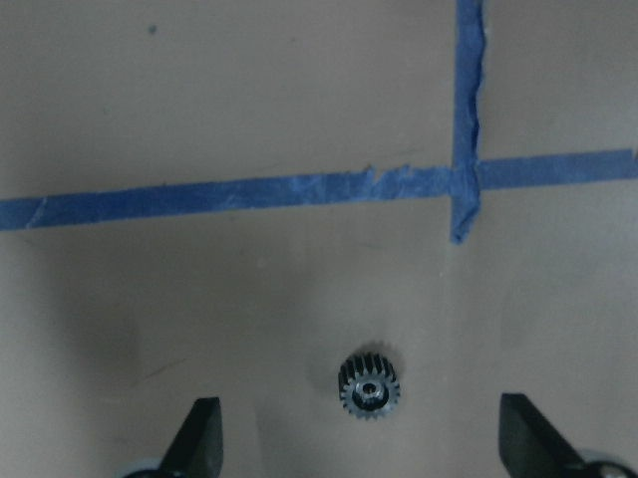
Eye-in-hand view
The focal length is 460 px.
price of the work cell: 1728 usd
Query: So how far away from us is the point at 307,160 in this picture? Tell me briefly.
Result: The camera is 6 inches from the point at 307,160.
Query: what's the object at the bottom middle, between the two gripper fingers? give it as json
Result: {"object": "small dark gear"}
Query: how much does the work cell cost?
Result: 1728 usd
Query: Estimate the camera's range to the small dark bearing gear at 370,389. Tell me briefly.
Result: The camera is 7 inches from the small dark bearing gear at 370,389.
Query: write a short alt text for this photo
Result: a dim view from a gripper camera looking down at a plain surface with a few things on it.
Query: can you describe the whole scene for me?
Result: a small dark toothed gear sits on a plain greyish surface, with strips of blue tape crossing above it. the dark tips of a gripper show at the bottom left and bottom right corners. the lighting is fairly dim.
